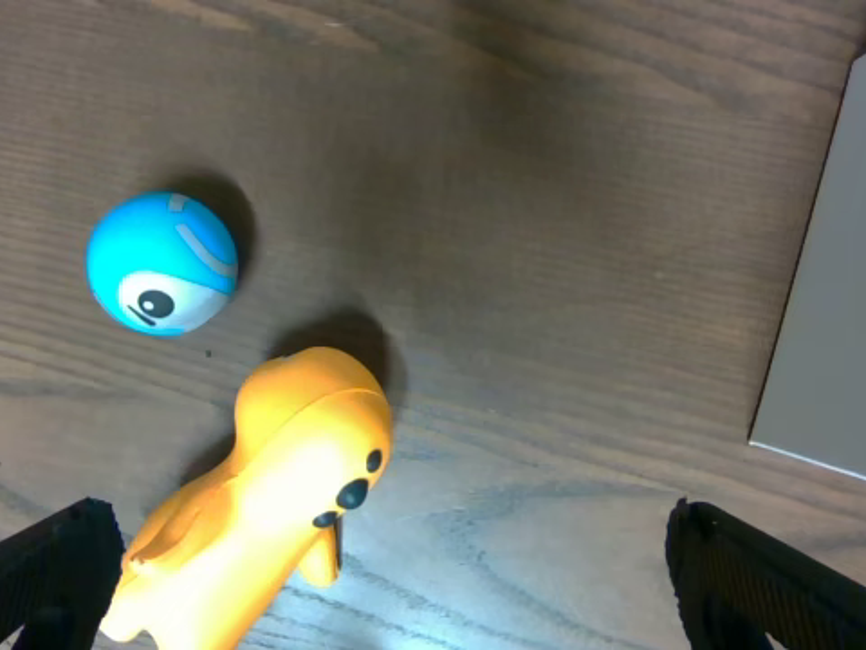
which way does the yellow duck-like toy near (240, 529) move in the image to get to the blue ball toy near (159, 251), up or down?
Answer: up
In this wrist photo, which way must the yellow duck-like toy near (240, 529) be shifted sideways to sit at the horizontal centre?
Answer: right
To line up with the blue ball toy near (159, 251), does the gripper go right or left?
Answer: left
